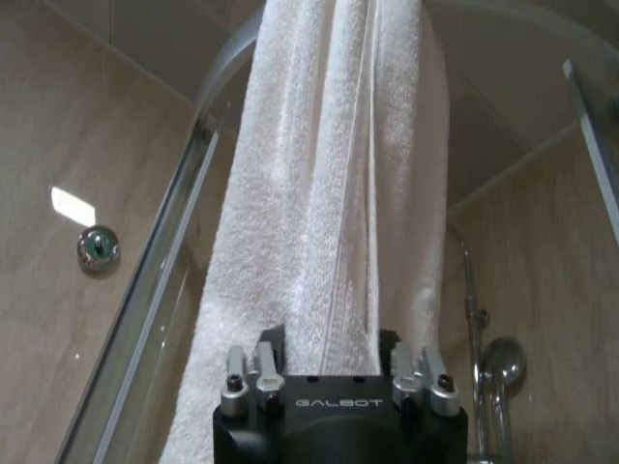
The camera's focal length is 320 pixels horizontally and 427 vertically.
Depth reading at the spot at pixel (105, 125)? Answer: Around 34.4 inches
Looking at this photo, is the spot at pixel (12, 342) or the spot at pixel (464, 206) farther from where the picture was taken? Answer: The spot at pixel (464, 206)
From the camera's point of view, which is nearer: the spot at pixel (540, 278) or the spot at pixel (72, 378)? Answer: The spot at pixel (72, 378)
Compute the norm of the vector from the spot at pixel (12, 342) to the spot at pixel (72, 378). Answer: Around 4.8 inches
